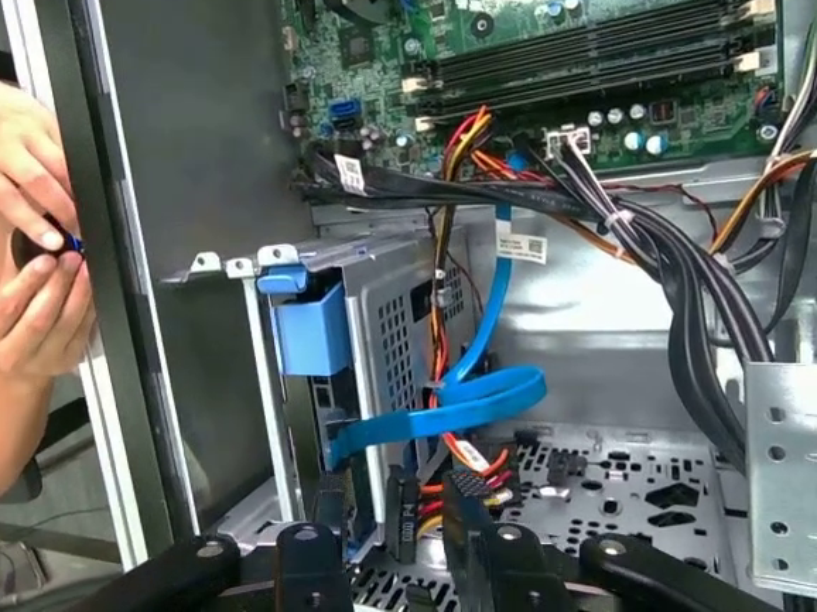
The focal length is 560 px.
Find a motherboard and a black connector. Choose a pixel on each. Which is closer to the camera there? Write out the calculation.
Motherboard: pixel (636, 43), depth ≈ 24.8 cm
Black connector: pixel (400, 484), depth ≈ 15.8 cm
Depths: 15.8 < 24.8
Answer: black connector
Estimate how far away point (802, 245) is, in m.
0.18
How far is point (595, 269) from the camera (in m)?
0.30
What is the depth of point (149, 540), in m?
0.24
